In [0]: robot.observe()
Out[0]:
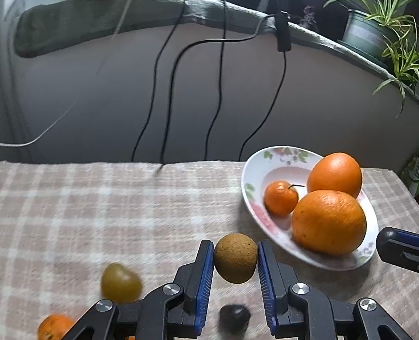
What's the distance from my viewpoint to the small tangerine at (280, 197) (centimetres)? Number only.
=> 21.5
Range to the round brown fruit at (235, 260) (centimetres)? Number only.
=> 10.6
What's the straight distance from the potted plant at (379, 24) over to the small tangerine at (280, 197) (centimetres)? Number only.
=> 49.1
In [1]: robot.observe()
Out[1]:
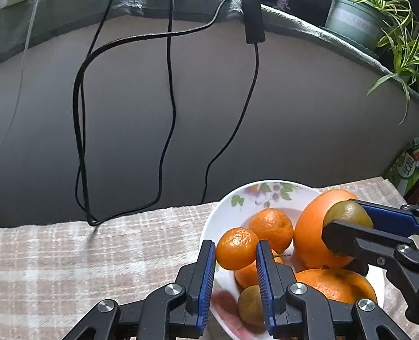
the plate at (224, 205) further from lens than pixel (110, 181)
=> Nope
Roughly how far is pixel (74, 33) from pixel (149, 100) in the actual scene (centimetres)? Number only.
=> 13.3
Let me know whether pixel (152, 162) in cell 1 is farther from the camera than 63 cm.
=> Nope
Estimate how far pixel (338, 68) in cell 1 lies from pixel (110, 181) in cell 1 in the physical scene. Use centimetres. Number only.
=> 41.2
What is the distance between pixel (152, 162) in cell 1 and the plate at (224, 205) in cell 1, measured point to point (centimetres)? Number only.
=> 18.6
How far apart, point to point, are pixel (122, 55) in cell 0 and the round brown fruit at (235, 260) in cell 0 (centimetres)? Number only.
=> 32.8
